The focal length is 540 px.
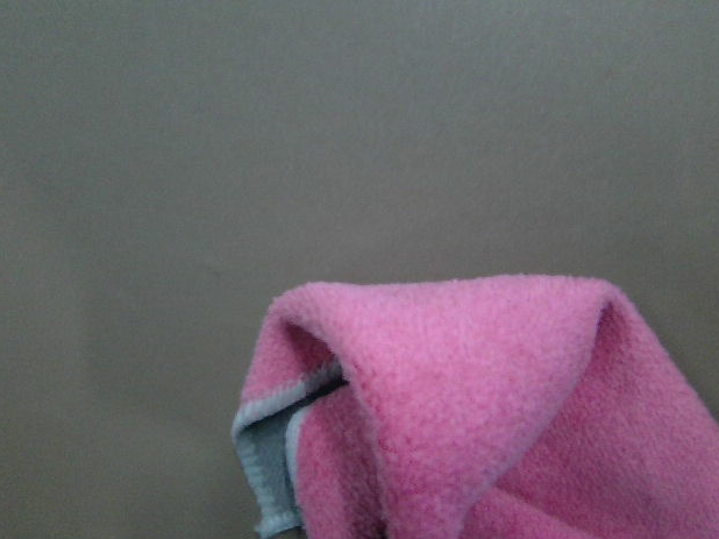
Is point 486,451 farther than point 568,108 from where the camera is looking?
No

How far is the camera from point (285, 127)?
16.7 centimetres

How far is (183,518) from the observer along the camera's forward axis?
0.606 feet

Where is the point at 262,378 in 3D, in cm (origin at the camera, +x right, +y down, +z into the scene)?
(-2.9, 3.2, 15.9)

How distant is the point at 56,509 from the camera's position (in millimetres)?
187

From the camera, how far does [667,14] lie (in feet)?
0.518

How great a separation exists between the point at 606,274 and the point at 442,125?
0.069m

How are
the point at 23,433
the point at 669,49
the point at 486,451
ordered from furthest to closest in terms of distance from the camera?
the point at 23,433, the point at 669,49, the point at 486,451

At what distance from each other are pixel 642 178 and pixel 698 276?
36mm

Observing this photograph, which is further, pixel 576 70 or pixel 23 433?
pixel 23 433

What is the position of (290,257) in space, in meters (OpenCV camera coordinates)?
(-0.022, -0.004, 0.172)

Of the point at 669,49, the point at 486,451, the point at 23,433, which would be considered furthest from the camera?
the point at 23,433

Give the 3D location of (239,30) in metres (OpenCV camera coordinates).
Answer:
(-0.037, -0.073, 0.164)

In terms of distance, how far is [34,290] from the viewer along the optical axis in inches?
6.99

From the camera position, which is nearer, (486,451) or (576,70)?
(486,451)

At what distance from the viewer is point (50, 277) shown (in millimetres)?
177

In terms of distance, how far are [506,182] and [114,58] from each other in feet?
0.418

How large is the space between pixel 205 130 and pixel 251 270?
4.6 centimetres

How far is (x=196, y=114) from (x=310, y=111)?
3.6 centimetres

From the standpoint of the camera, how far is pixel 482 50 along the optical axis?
0.530ft

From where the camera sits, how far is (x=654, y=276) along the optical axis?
167 mm

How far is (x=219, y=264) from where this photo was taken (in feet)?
0.570

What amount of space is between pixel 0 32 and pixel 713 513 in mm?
253
